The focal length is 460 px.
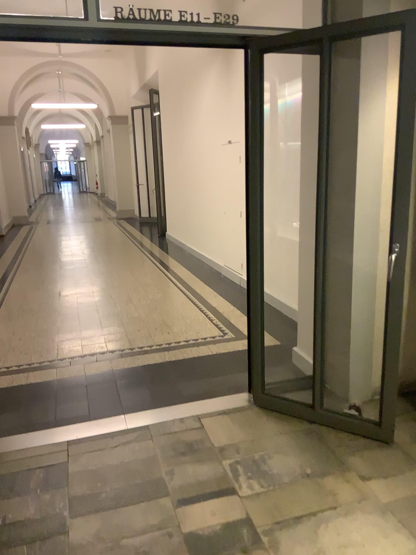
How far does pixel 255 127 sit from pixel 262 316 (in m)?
1.17

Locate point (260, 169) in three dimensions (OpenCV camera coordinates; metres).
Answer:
(0.30, -0.58, 2.63)

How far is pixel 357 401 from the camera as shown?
2660mm

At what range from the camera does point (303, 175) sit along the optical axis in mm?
2383

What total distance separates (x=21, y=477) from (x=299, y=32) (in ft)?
8.48

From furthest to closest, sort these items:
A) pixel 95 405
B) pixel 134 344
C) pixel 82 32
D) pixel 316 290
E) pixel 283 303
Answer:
pixel 283 303, pixel 134 344, pixel 95 405, pixel 316 290, pixel 82 32

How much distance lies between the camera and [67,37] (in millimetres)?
2262

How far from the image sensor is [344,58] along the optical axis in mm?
2426

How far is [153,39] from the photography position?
2.35 metres

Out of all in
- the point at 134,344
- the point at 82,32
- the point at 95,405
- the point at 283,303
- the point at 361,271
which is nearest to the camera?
the point at 82,32

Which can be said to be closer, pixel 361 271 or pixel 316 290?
pixel 316 290

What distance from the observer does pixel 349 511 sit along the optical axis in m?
1.99

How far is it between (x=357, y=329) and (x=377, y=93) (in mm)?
1325

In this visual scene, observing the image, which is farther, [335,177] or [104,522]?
[335,177]

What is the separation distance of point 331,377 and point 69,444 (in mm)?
1579

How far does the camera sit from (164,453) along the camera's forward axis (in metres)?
2.44

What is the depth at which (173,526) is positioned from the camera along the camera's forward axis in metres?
1.94

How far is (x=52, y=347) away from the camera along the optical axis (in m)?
3.94

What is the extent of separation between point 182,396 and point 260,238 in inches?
45.2

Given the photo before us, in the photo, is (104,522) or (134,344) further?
(134,344)

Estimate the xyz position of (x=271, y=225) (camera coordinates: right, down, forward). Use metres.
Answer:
(0.64, -0.46, 4.59)

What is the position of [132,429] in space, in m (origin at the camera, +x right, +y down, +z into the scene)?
(-0.43, 0.91, 2.66)

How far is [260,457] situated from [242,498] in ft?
1.05
